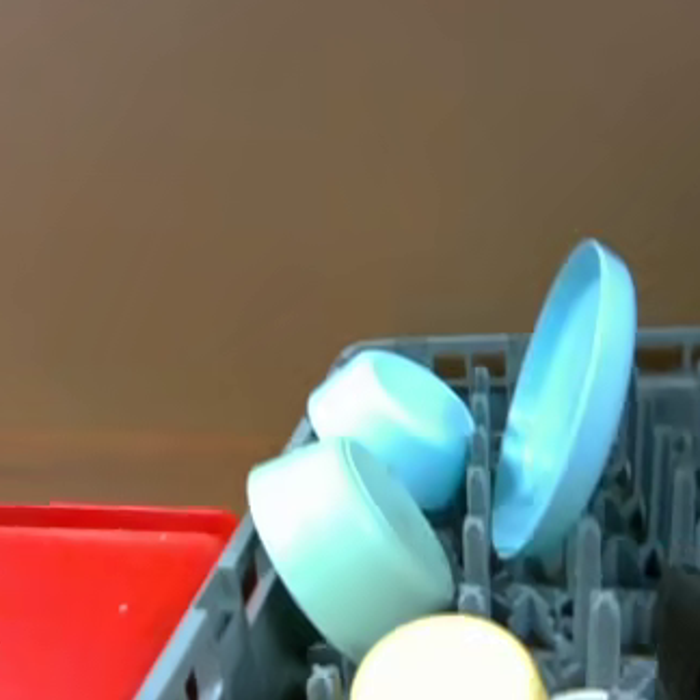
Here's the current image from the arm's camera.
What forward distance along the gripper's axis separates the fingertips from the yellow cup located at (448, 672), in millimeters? approx. 77mm
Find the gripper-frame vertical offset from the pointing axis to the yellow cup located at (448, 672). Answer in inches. 4.2in down
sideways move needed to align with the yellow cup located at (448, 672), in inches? 1.5in right
